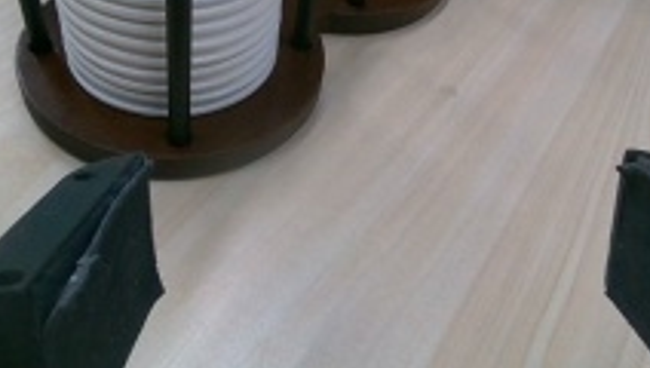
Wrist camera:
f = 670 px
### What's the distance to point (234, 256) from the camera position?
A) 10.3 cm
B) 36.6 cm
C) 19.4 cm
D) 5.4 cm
C

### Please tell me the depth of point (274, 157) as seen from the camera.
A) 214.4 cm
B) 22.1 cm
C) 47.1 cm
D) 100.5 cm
B

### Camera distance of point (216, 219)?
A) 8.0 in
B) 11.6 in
A

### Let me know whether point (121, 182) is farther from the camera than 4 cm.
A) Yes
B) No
A

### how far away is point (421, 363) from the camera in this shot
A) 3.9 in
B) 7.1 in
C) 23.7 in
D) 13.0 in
B

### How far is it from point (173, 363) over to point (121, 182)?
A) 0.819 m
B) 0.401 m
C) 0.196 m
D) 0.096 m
D

